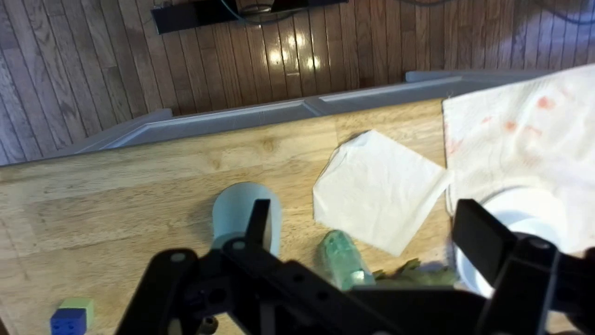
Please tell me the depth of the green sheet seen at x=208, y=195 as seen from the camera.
Not in frame.
Say the depth of the white sheet seen at x=379, y=191.
Around 18 inches.
